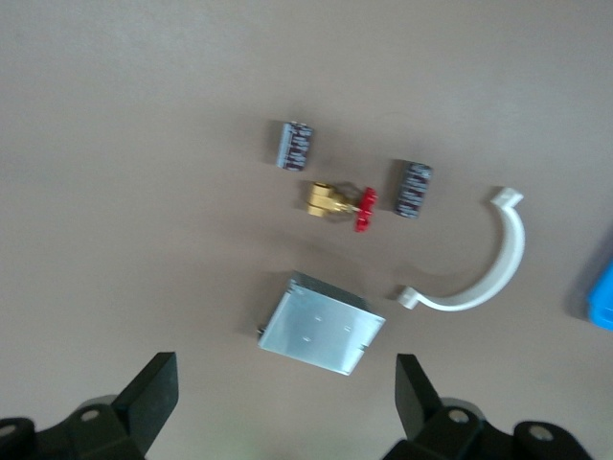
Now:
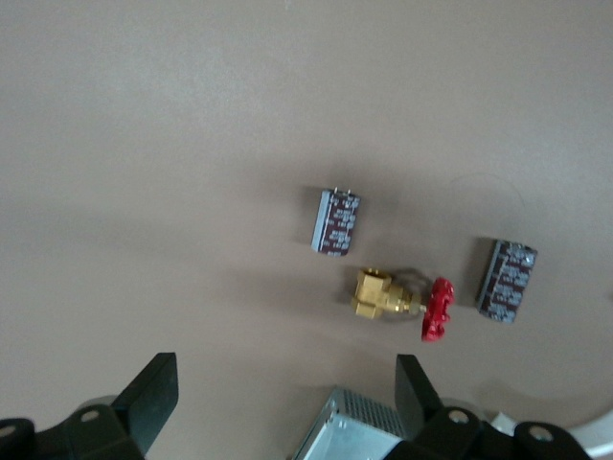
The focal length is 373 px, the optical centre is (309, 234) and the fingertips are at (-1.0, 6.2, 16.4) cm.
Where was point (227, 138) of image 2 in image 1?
[211, 81]
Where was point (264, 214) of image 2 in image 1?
[240, 140]
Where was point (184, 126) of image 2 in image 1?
[178, 70]
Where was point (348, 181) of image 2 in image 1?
[303, 116]
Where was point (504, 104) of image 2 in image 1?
[413, 62]
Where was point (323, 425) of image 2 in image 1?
[285, 294]
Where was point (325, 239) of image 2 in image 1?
[287, 158]
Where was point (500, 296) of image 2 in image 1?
[407, 199]
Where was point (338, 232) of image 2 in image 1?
[296, 153]
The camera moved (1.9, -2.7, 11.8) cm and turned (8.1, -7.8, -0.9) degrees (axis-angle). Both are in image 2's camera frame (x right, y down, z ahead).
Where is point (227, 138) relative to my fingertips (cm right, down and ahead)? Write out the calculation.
Same point in image 1: (211, 81)
Lens distortion: small
Without the rotation = (211, 81) rotated by (-8.1, 7.8, 0.9) degrees = (269, 142)
Parallax in x = 269 - 227 = 42 px
Pixels from centre = 269 - 309 = -40 px
Depth = (focal length * move right - pixels from centre * move ahead) / parallax = (373 * 1.9 - (-40) * 11.8) / 42 = (708.7 - (-472)) / 42 = 1180.7 / 42 = 28.1 cm
Right of the camera = (x - centre x) * depth / focal length = (227 - 309) * 28.1 / 373 = -6.2 cm
Down from the camera = (y - centre y) * depth / focal length = (138 - 234) * 28.1 / 373 = -7.2 cm
Offset = (right, down, depth) - fingertips = (-6.2, -7.2, 28.1) - (-1.0, 6.2, 16.4) = (-5.2, -13.4, 11.7) cm
If I closed now, would that point be between the fingertips? no
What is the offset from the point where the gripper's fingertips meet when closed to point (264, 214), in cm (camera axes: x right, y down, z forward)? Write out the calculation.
Same point in image 1: (240, 140)
Lens distortion: small
Without the rotation = (240, 140) rotated by (-8.1, 7.8, 0.9) degrees = (294, 195)
Parallax in x = 294 - 264 = 30 px
Pixels from centre = 294 - 309 = -15 px
Depth = (focal length * move right - pixels from centre * move ahead) / parallax = (373 * 1.9 - (-15) * 11.8) / 30 = (708.7 - (-177)) / 30 = 885.7 / 30 = 29.5 cm
Right of the camera = (x - centre x) * depth / focal length = (264 - 309) * 29.5 / 373 = -3.6 cm
Down from the camera = (y - centre y) * depth / focal length = (214 - 234) * 29.5 / 373 = -1.6 cm
Offset = (right, down, depth) - fingertips = (-3.6, -1.6, 29.5) - (-1.0, 6.2, 16.4) = (-2.6, -7.8, 13.1) cm
If I closed now, would that point be between the fingertips? no
